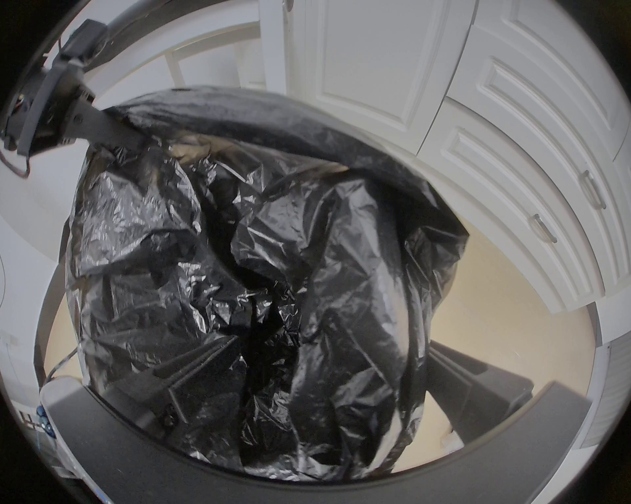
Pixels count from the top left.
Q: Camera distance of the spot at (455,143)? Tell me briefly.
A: 28.6 centimeters from the camera.
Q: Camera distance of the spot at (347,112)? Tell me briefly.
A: 41.1 centimeters from the camera.
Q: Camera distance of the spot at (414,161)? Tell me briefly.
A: 40.7 centimeters from the camera.
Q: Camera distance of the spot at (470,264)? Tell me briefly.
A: 34.4 centimeters from the camera.
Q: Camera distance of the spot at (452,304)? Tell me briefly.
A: 30.3 centimeters from the camera.
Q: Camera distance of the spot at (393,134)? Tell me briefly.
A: 38.2 centimeters from the camera.
